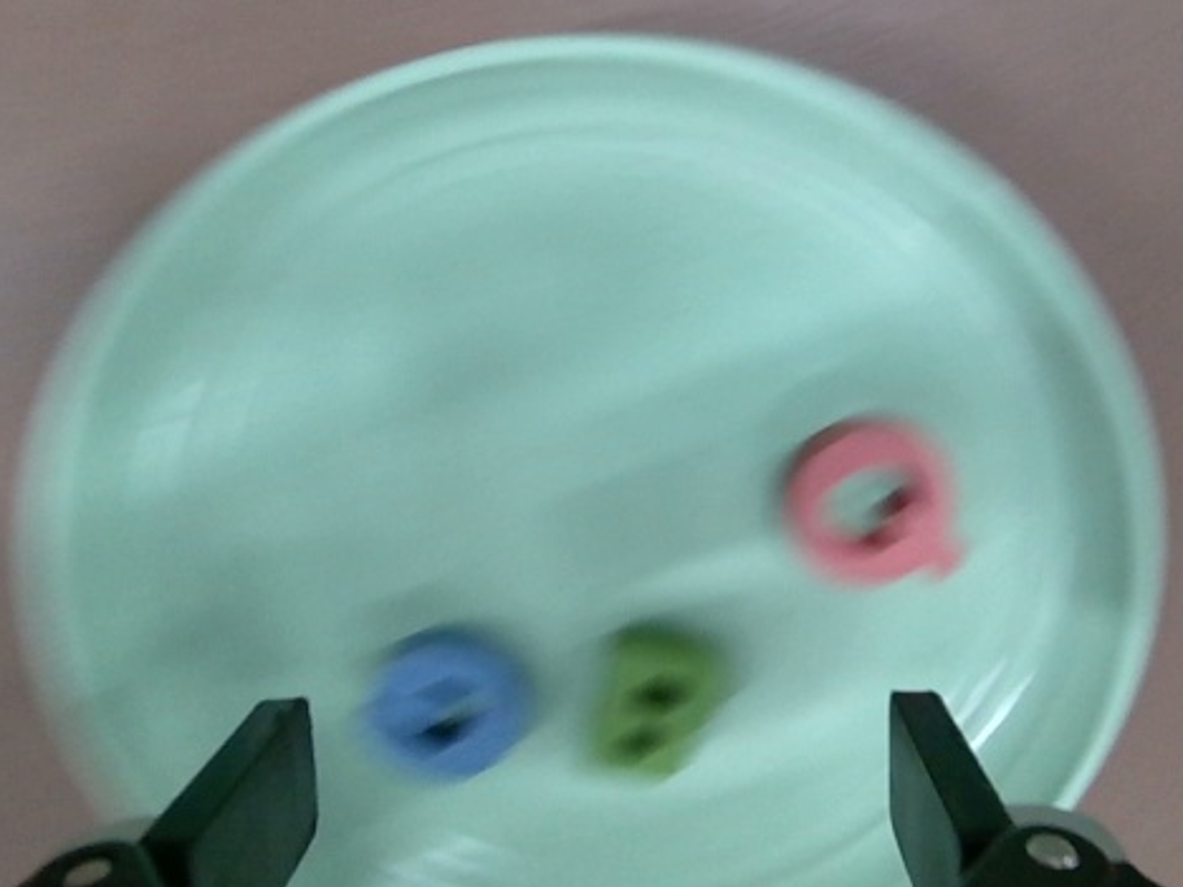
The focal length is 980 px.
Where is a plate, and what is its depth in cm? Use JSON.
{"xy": [486, 251], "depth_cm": 17.8}
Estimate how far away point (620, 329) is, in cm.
18.3
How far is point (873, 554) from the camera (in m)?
0.19
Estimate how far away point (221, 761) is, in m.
0.13
